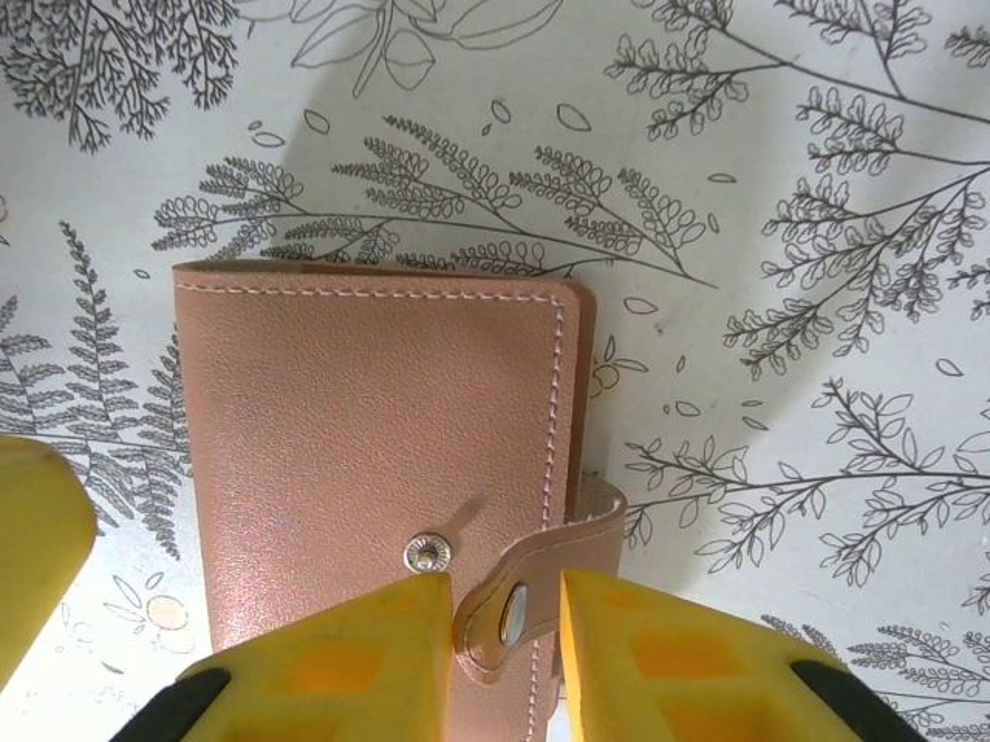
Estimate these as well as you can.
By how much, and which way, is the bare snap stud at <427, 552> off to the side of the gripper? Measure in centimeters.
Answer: 1.5 cm left
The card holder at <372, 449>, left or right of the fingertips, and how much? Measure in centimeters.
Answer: 2.4 cm left
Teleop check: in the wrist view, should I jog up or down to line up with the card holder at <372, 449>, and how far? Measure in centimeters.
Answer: 1.3 cm up
